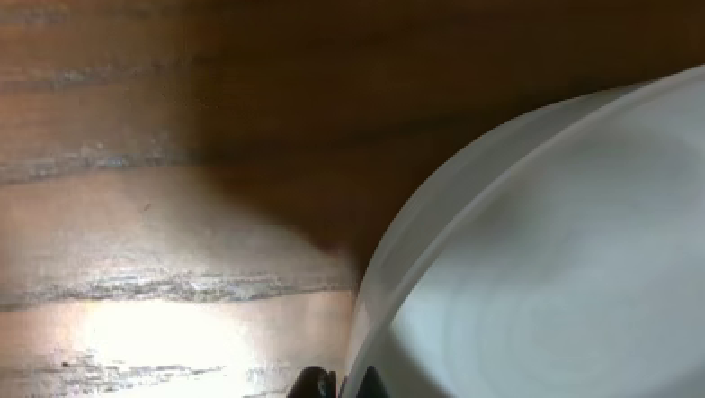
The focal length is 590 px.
| the point at <78, 168> distance to camera | 4.3 in. |
| distance from camera to the point at <166, 377> | 4.9 in. |
| sensor-to-point at <96, 202> distance | 4.4 in. |
| the point at <488, 260> depth (from camera) | 4.8 in. |
| the point at <18, 328> z-depth | 4.6 in. |
| line length the point at <78, 168> to the point at <18, 328> | 1.5 in. |
| estimated 3D distance, the point at <488, 260> to the point at <96, 202> | 3.1 in. |
